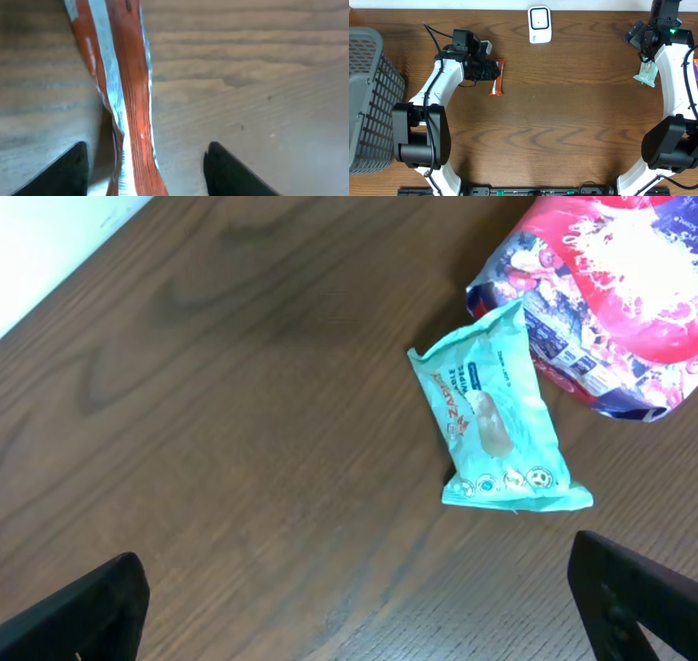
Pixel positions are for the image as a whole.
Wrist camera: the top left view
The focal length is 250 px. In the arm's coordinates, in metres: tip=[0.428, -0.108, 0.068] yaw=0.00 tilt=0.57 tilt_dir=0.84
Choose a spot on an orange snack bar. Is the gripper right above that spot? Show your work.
Orange snack bar: at (118, 59)
Spot straight below the gripper: (99, 112)
Gap right in the picture ≈ 0.006 m
Gap up in the picture ≈ 0.035 m
Picture right, in the arm's axes = (cos(yaw), sin(yaw)) = (cos(0.00), sin(0.00)) = (1.000, 0.000)
Picture up, in the arm's axes = (-sin(yaw), cos(yaw)) = (0.000, 1.000)
Move = gap right × picture right + gap up × picture up = 0.006 × (1.000, 0.000) + 0.035 × (0.000, 1.000) = (0.006, 0.035) m
Target = tip + move = (0.428, -0.108) + (0.006, 0.035) = (0.434, -0.073) m
Distance to move = √(0.006² + 0.035²) = 0.036 m
Lined up (within 0.02 m)? 0.036 ≥ 0.02, so no
